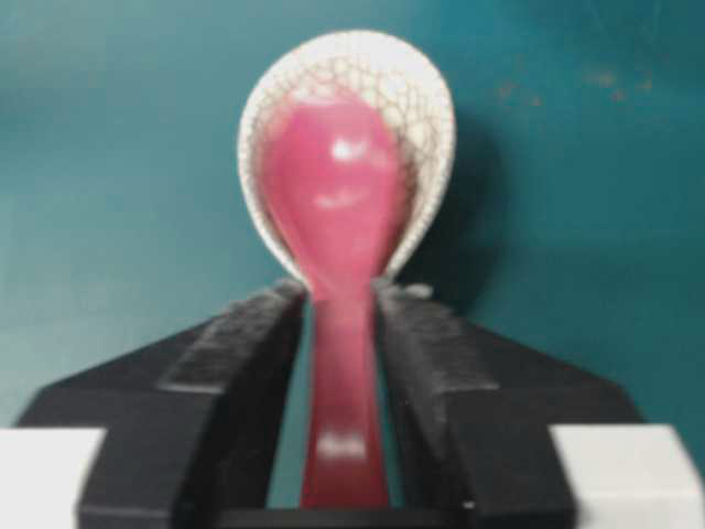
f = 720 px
### How far is the surface at (226, 251) from where the picture was taken?
22.4 centimeters

### How far is the surface at (186, 22) from where the picture was taken?
27.4 centimeters

### How far is the surface at (576, 510) from where the picture was taken?
7.6 centimeters

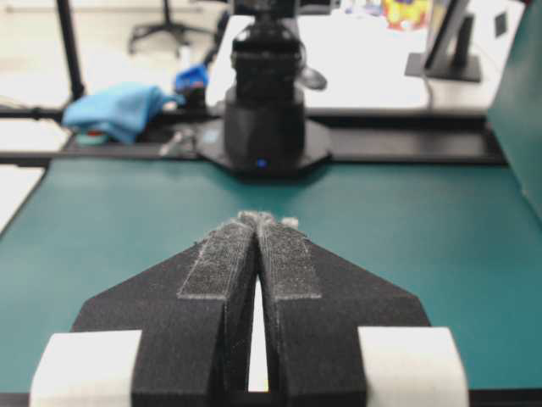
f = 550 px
### How far is the surface at (38, 187) from where the picture was taken?
73.9 centimeters

### How far is the surface at (40, 41) from where the picture was taken?
354.5 centimeters

### How far is the surface at (69, 237) from where the picture was taken?
64.5 centimeters

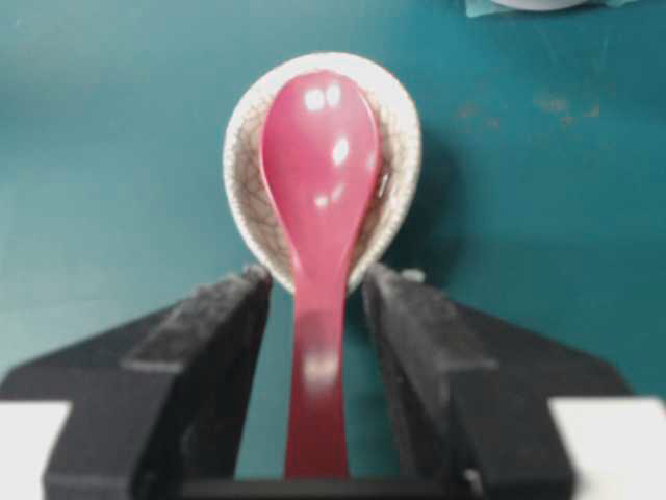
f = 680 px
### How far is the surface at (471, 122) from where the picture was taken?
24.3 centimeters

### How far is the surface at (71, 61) from where the picture was taken?
28.3 centimeters

### How far is the surface at (399, 271) from where the picture was taken?
21.9 centimeters

